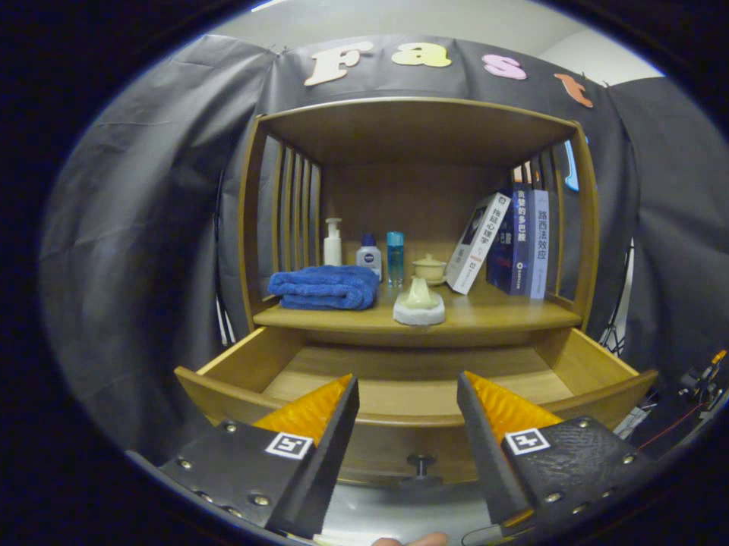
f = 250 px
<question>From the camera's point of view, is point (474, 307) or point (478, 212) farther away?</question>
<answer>Point (478, 212).</answer>
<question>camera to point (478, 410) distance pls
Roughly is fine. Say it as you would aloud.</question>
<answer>Eighty-eight millimetres.</answer>
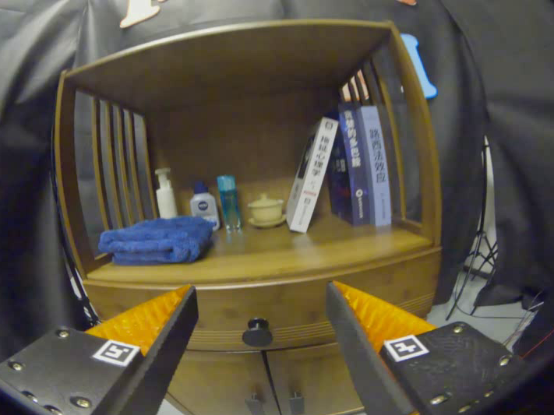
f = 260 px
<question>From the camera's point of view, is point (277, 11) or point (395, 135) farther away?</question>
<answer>Point (277, 11).</answer>
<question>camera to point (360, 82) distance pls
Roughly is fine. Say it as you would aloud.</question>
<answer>Four hundred fifty-seven millimetres.</answer>
